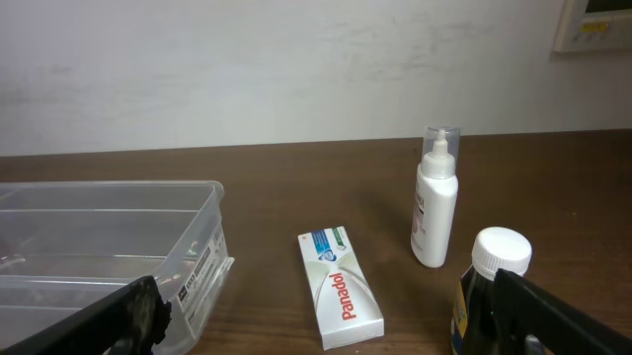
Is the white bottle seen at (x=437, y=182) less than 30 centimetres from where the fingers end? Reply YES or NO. YES
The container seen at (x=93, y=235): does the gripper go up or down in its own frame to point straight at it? down
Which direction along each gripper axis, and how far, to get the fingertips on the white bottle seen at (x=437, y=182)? 10.8 centimetres to the right, 5.1 centimetres down, 18.3 centimetres forward
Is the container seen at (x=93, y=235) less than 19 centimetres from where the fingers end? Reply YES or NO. NO
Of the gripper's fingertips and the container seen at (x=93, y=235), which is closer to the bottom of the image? the gripper's fingertips
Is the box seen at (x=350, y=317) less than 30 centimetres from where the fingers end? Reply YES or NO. YES
